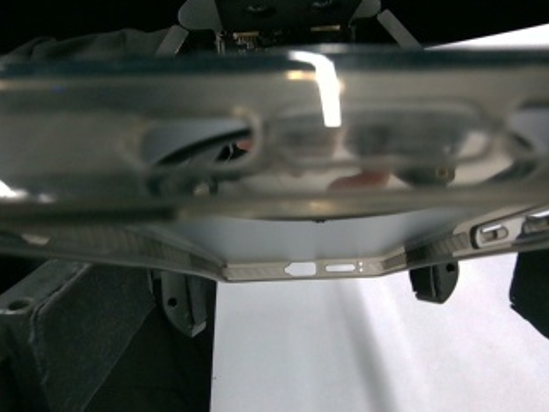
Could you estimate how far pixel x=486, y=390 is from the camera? 0.182 metres
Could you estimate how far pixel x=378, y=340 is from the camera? 0.213 metres
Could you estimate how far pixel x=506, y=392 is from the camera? 0.179 metres
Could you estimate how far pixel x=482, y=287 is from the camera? 0.223 metres
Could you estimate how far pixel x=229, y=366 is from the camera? 0.221 metres
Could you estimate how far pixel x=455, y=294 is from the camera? 0.224 metres
